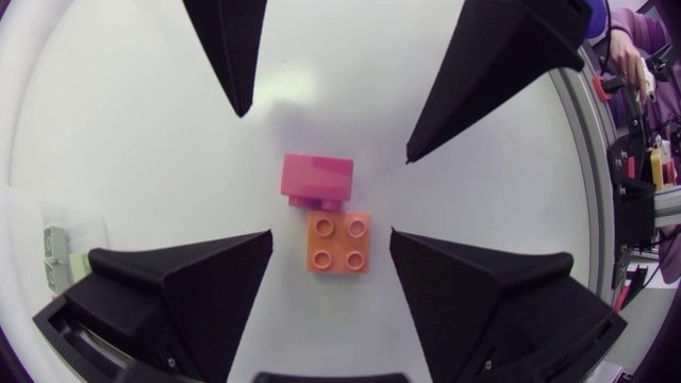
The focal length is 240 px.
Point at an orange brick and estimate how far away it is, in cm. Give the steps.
Position in the image: (338, 230)
Edges: (308, 241), (370, 243)
Size in pixels = sqrt((370 - 308)^2 + (243 - 241)^2) = 62 px
Real size ≈ 3.0 cm
Distance from the camera = focal length * real size / size in pixels = 240 * 3.0 / 62 = 11.6 cm
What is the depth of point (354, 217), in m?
0.117
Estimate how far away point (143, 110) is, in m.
0.142
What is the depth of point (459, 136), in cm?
14.6
